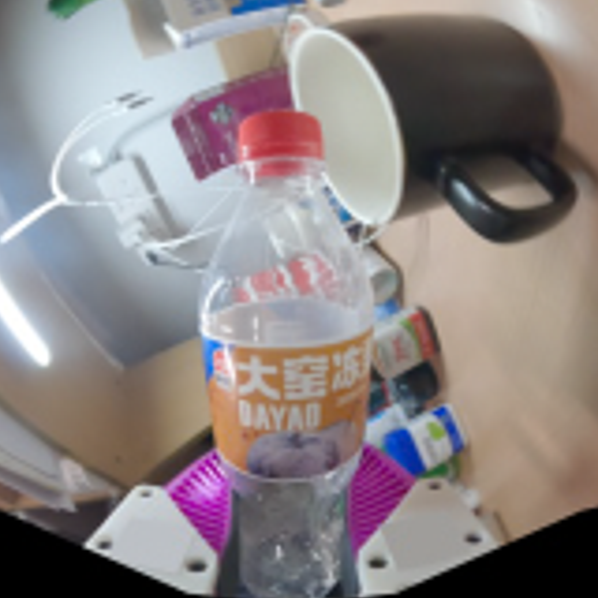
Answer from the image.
- What's the distance to pixel (87, 431) from the camera position?
- Approximately 374 mm.
- Of pixel (338, 106) and pixel (536, 338), which sits deeper in the scene?
- Pixel (536, 338) is further.
- Pixel (46, 259) is how far from the camera?
- Approximately 506 mm.
- Depth estimate for pixel (121, 61), please.
- Roughly 365 mm from the viewpoint.
- Okay, pixel (42, 345) versus pixel (199, 371): which one's closer to the camera?
- It's pixel (42, 345).
- Can you estimate how far pixel (46, 259) is from pixel (338, 106)?
- About 643 mm apart.
